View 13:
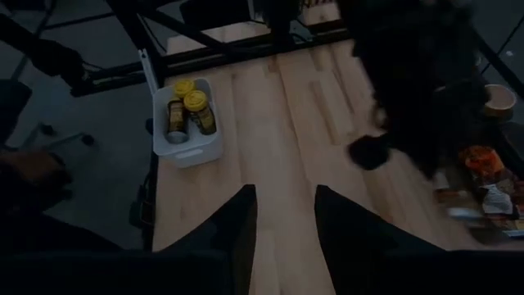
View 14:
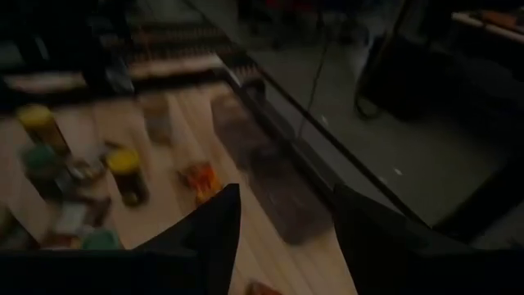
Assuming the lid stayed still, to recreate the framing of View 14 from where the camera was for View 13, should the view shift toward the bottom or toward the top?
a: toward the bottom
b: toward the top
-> b
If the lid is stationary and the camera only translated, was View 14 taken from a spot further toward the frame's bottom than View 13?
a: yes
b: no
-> b
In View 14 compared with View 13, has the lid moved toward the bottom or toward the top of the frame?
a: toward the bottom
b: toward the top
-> a
